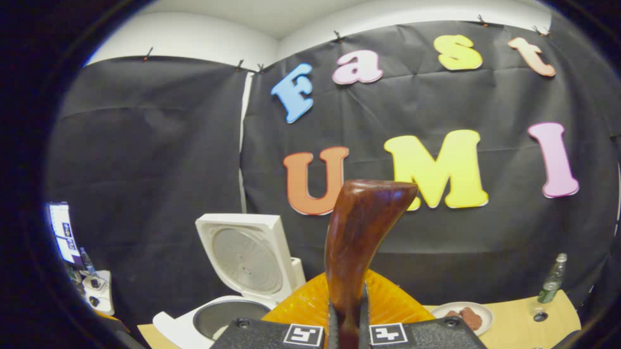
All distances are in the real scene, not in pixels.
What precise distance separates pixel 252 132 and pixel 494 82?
4.127 ft

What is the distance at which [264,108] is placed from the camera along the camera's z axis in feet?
3.74

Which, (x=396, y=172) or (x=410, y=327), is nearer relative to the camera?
(x=410, y=327)

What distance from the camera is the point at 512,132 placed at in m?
0.44

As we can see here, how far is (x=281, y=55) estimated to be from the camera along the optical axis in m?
1.23

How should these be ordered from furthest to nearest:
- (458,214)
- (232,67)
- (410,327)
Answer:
(232,67) → (458,214) → (410,327)

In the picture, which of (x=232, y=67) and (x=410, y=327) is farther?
(x=232, y=67)

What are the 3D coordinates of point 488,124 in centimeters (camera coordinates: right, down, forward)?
(62.3, -23.1, 50.7)

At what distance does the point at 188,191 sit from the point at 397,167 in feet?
3.34

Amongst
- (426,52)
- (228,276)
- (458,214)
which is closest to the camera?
(228,276)

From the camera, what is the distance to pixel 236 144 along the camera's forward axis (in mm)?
1163

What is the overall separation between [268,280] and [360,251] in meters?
0.38

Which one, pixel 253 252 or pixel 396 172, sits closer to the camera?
pixel 253 252

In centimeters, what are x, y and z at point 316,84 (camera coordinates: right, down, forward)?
(1.2, -52.8, 96.9)

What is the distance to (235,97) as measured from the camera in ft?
3.88

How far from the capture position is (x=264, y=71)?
1214 mm

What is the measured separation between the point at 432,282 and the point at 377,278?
0.67 m

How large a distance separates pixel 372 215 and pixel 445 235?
67.0 centimetres

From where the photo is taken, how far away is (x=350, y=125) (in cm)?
83.4

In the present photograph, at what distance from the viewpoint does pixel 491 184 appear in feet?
1.57

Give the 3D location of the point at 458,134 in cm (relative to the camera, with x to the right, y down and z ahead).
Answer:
(51.6, -17.9, 58.0)

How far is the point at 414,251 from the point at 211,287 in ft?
3.32

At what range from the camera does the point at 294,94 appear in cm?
103.5
